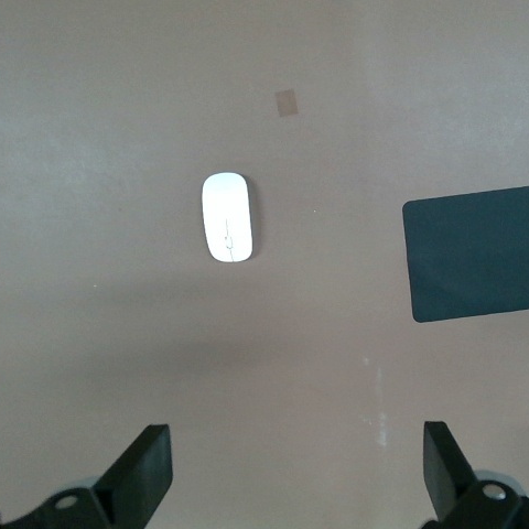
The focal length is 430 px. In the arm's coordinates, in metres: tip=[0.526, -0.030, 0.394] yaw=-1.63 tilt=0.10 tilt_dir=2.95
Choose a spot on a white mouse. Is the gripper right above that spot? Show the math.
White mouse: pixel (226, 197)
Where the gripper would land: (322, 259)
Gap right in the picture ≈ -0.119 m
Gap up in the picture ≈ 0.082 m
Picture right, in the arm's axes = (cos(yaw), sin(yaw)) = (cos(-1.63), sin(-1.63)) = (-0.059, -0.998)
Picture up, in the arm's axes = (-sin(yaw), cos(yaw)) = (0.998, -0.059)
Move = gap right · picture right + gap up · picture up = -0.119 · (-0.059, -0.998) + 0.082 · (0.998, -0.059) = (0.089, 0.114) m
New position = tip + move = (0.526, -0.030) + (0.089, 0.114) = (0.615, 0.084) m
Length of the move = √(0.089² + 0.114²) = 0.145 m
Lined up (within 0.02 m)? 0.145 ≥ 0.02, so no
